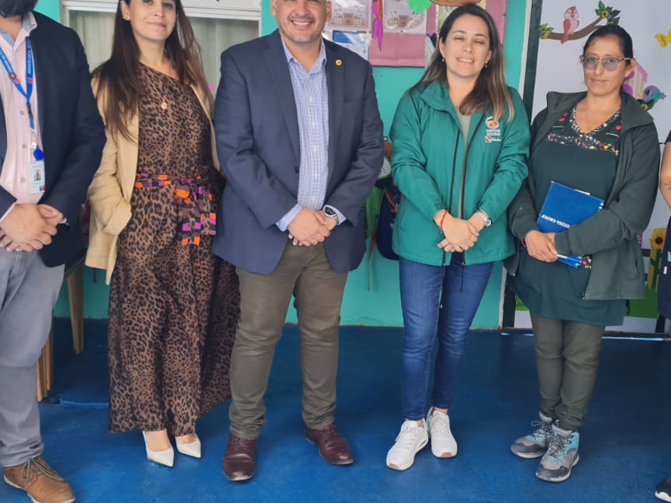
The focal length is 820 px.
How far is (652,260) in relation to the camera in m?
4.19

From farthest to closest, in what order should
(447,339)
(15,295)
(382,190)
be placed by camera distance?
(382,190) → (447,339) → (15,295)

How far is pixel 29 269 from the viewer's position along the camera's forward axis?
2.47 metres

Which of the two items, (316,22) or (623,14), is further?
(623,14)

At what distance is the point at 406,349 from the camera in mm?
2962

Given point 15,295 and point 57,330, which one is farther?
point 57,330

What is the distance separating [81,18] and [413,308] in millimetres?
2300

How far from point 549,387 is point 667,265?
630mm

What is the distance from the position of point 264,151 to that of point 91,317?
81.8 inches

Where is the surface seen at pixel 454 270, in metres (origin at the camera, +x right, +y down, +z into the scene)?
(0.42, 0.07, 2.86)

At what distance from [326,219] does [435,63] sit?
2.24 feet

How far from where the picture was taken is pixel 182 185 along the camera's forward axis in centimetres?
276

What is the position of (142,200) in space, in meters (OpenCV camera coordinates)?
(-0.63, -0.17, 2.73)

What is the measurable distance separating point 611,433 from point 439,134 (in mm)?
1451

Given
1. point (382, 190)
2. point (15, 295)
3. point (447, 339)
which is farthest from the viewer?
point (382, 190)

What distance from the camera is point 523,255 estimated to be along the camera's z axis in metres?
2.87

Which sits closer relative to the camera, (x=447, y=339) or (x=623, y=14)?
(x=447, y=339)

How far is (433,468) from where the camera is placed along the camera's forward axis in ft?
9.63

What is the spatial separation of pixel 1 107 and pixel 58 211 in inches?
12.5

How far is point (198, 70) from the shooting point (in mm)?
2825

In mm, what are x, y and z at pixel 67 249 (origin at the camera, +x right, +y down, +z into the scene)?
(-795, -7, 2507)

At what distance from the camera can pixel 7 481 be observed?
276 cm

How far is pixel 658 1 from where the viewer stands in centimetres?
392
